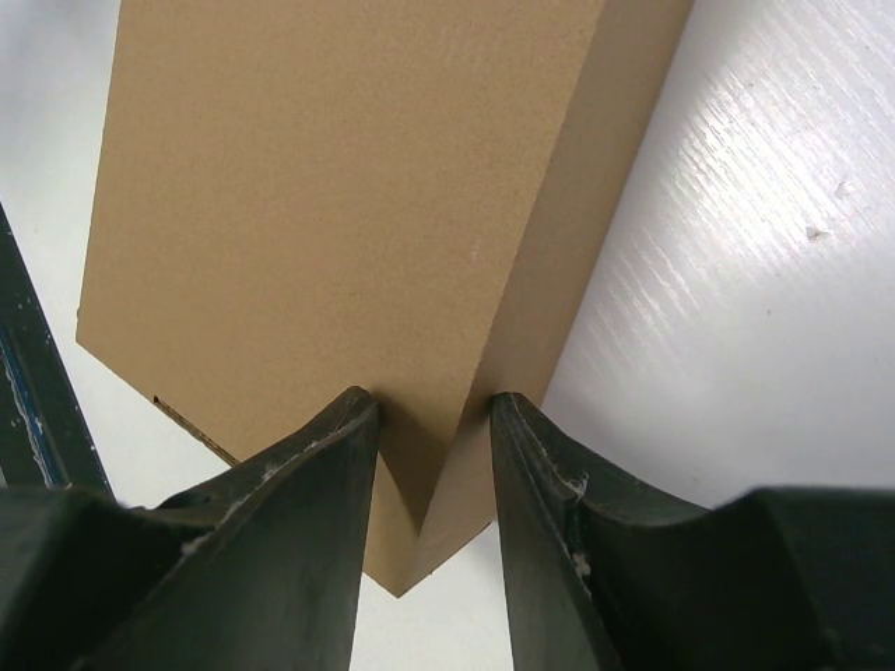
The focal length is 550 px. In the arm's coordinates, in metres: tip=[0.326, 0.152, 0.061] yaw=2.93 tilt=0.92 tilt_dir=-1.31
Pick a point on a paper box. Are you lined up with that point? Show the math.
Paper box: pixel (323, 183)
Spot straight below the gripper: (434, 399)
Offset right in the picture ≈ -0.033 m
Offset up in the picture ≈ 0.059 m
Picture right, in the arm's axes = (cos(yaw), sin(yaw)) = (cos(2.93), sin(2.93)) = (-0.978, 0.210)
Picture up, in the arm's axes = (-sin(yaw), cos(yaw)) = (-0.210, -0.978)
Move = offset right × picture right + offset up × picture up = -0.033 × (-0.978, 0.210) + 0.059 × (-0.210, -0.978) = (0.020, -0.065) m
Target = tip + move = (0.326, 0.152) + (0.020, -0.065) = (0.346, 0.087) m
Distance to move = √(0.020² + (-0.065)²) = 0.068 m
Lined up (within 0.02 m)? 0.068 ≥ 0.02, so no
